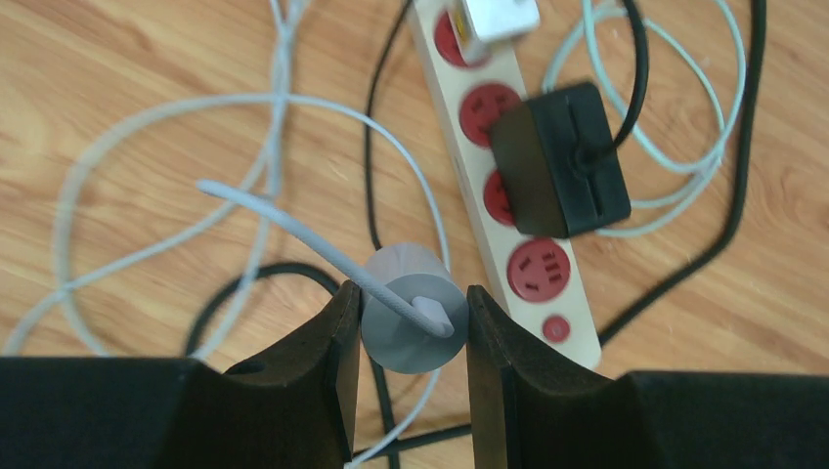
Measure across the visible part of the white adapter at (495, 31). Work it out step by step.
Actual span ~ 3.7 cm
Edges: (455, 31), (529, 31)
Span in pixels = 529 - 455 = 74 px
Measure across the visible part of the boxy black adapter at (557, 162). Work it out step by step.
Actual span ~ 5.7 cm
Edges: (538, 96), (578, 234)
Span in pixels = sqrt((578 - 538)**2 + (234 - 96)**2) = 144 px
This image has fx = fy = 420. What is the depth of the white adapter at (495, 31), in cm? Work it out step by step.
Distance = focal length * actual span / span in pixels = 420 * 3.7 / 74 = 21.0 cm
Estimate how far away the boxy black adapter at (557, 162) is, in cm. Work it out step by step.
Distance = focal length * actual span / span in pixels = 420 * 5.7 / 144 = 16.6 cm
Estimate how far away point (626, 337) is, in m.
0.27
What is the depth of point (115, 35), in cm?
23.5
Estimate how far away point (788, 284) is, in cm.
28.4
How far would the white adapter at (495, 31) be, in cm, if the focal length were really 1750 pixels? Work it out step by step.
Distance = focal length * actual span / span in pixels = 1750 * 3.7 / 74 = 87.5 cm
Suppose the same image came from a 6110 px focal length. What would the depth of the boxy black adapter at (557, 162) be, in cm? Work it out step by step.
Distance = focal length * actual span / span in pixels = 6110 * 5.7 / 144 = 241.9 cm
